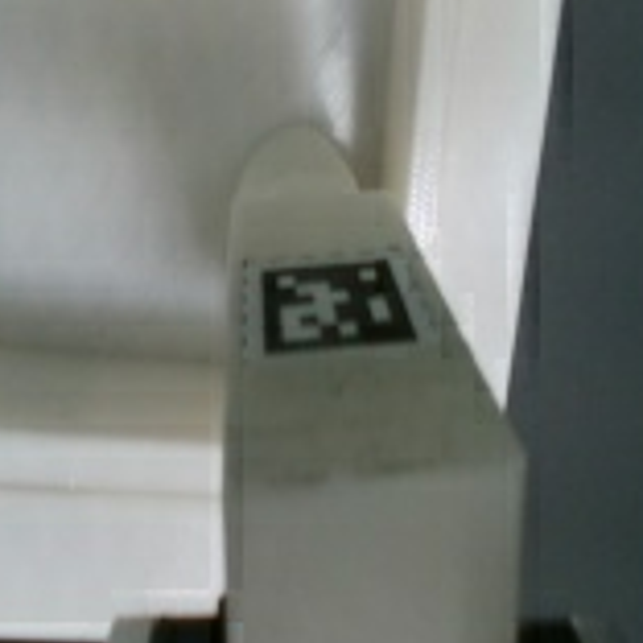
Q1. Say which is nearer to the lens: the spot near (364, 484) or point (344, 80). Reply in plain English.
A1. The spot near (364, 484).

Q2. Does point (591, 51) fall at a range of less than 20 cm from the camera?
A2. Yes.

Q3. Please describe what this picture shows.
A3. The picture is a blurry close-up of a pale, block-shaped part bearing a black-and-white square marker and ending in a rounded tip, set against whitish surfaces with a dark grey area to the right.

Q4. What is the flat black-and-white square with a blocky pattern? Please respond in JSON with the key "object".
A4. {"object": "fiducial marker"}

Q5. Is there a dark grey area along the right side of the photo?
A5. Yes, a dark grey area runs along the right side.

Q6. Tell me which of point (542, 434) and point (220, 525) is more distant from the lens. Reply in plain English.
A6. The farther one is point (542, 434).

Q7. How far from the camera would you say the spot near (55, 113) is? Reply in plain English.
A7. 14.3 cm or so.

